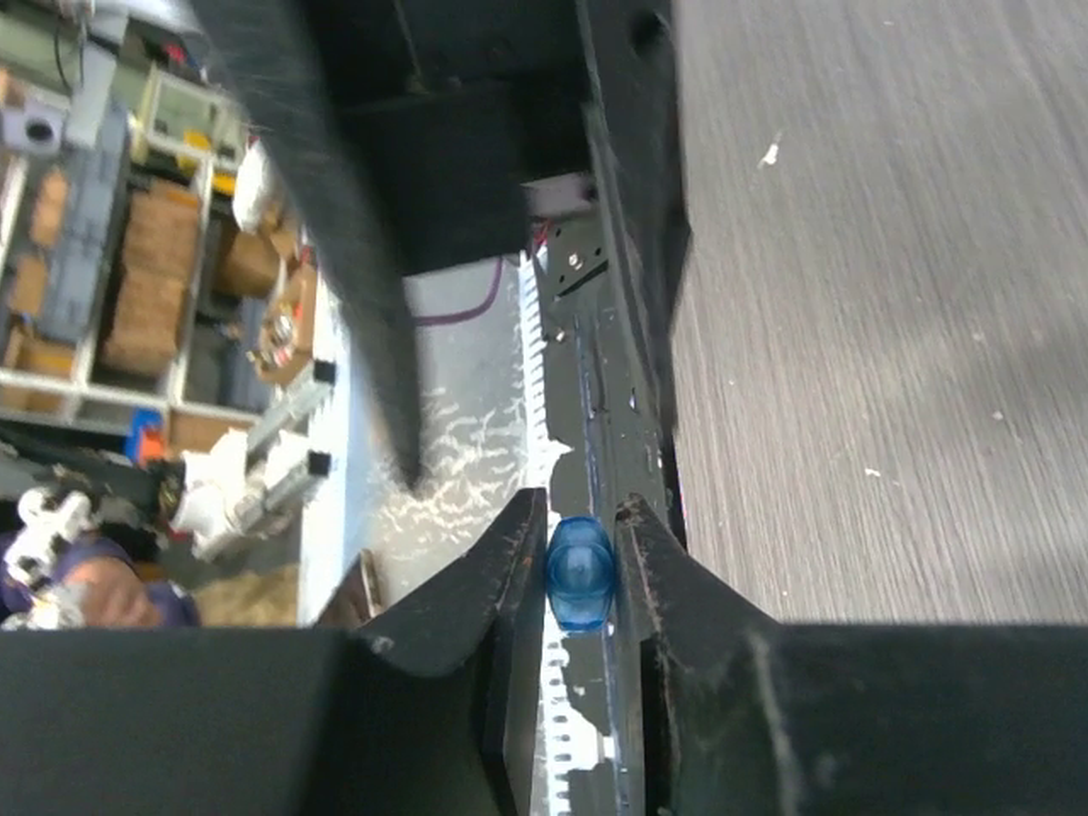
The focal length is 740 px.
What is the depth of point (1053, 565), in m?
0.265
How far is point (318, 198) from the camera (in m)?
0.145
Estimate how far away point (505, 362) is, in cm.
58.0
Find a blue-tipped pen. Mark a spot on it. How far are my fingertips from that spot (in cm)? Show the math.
Where the fingertips would meet: pixel (578, 506), depth ≈ 14.9 cm
Blue-tipped pen: pixel (578, 551), depth ≈ 12.8 cm
Forward = object depth - fingertip depth = 12.8 - 14.9 = -2.1 cm
Right of the fingertips ≈ 0.1 cm
Down from the fingertips ≈ 0.5 cm
Total distance = √(forward² + right² + down²) = √((-2.1)² + 0.1² + 0.5²) = 2.2 cm
